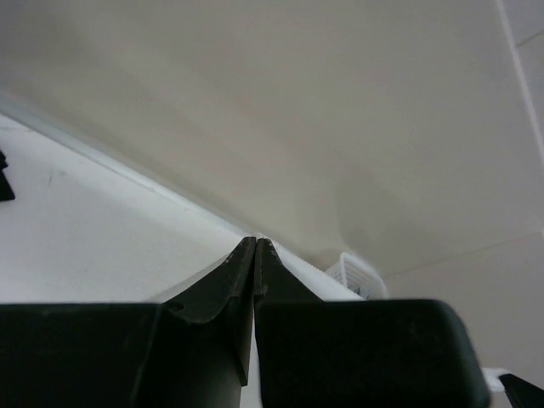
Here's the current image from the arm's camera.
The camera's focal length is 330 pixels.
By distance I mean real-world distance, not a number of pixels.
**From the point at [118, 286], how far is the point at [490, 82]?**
approximately 23.0 inches

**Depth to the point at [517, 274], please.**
approximately 30.0 inches

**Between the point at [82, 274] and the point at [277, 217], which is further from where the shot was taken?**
the point at [277, 217]

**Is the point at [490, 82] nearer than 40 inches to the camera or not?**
yes

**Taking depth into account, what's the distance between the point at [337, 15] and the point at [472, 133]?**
approximately 11.6 inches

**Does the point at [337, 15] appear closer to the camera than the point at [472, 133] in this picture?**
yes

